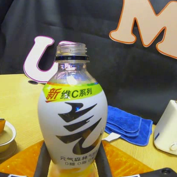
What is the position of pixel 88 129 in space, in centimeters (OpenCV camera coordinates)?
(0.1, 3.4, 9.7)

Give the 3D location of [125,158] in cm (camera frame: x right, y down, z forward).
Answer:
(3.4, 7.0, 10.4)

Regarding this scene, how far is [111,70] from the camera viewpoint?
70.6cm

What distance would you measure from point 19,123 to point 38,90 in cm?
35.8

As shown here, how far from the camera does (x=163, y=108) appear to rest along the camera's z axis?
1.995 ft

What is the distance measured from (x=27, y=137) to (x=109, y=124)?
292 mm

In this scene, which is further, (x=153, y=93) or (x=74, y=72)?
(x=153, y=93)

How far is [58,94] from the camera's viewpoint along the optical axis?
0.09m

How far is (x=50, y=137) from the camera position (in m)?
0.10

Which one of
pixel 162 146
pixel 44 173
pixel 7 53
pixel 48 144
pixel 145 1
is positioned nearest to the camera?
pixel 44 173

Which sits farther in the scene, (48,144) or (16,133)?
(16,133)

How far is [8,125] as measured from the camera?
226mm

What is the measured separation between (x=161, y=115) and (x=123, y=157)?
2.012 feet

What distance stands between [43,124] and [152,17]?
2.307 feet

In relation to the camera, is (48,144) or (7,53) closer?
(48,144)

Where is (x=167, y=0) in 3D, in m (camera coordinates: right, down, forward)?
(0.420, -0.491, 0.474)

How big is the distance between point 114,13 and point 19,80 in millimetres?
724

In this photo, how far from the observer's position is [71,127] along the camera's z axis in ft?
0.30

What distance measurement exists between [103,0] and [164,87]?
0.60m

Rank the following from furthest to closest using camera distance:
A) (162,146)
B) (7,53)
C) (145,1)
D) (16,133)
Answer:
(7,53), (145,1), (162,146), (16,133)

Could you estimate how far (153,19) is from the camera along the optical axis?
0.54 metres

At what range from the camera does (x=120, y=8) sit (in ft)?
1.96

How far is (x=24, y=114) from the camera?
425 mm
